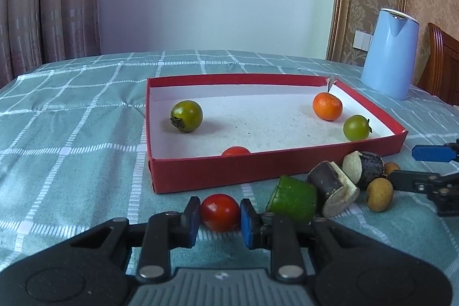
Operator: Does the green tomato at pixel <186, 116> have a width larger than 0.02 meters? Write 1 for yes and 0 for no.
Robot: 1
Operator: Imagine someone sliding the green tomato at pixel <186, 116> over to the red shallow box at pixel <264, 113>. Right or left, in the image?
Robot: right
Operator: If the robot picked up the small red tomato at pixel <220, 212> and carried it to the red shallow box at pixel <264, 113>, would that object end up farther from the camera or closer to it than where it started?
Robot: farther
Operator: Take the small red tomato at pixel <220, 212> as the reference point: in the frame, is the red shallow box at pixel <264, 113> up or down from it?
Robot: up
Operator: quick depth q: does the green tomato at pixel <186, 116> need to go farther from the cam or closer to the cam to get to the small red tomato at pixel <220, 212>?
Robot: closer
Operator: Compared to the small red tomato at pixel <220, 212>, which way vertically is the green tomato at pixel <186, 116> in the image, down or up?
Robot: up
